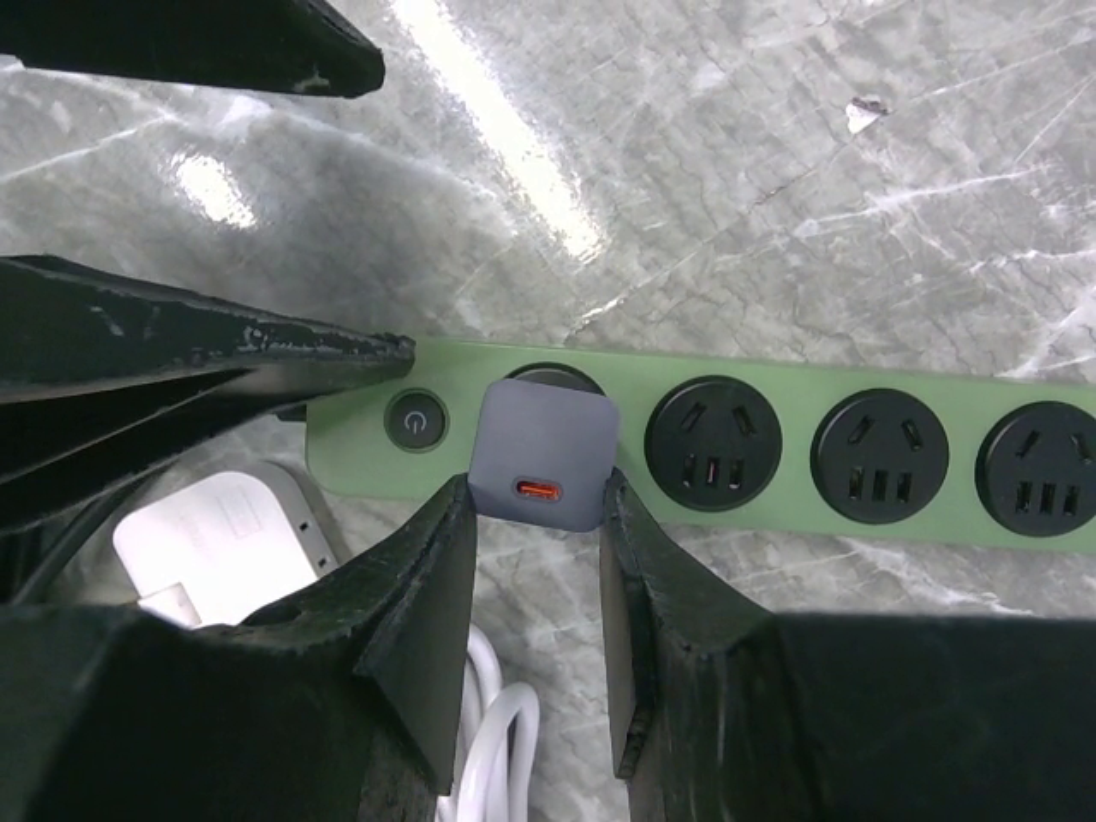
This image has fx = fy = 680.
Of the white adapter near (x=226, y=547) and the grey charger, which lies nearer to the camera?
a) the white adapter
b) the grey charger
b
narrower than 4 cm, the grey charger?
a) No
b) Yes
b
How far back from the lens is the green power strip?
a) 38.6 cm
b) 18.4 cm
b
